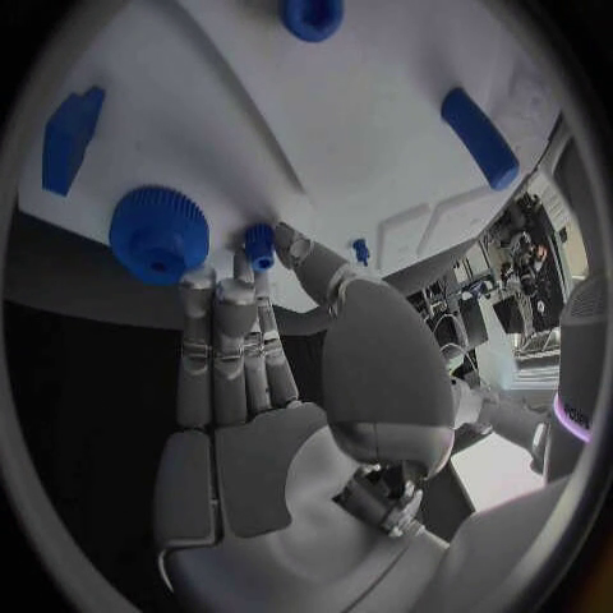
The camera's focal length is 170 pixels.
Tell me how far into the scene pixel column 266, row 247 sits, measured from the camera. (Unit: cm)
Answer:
It's 10.6cm away.
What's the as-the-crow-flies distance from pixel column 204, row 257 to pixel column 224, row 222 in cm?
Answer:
~2.1cm
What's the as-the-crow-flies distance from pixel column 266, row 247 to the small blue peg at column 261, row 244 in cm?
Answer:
Best guess: 0.4cm.
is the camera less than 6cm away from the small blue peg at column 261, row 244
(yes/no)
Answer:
No
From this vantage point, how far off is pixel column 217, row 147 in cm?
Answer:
Maybe 5.8cm.
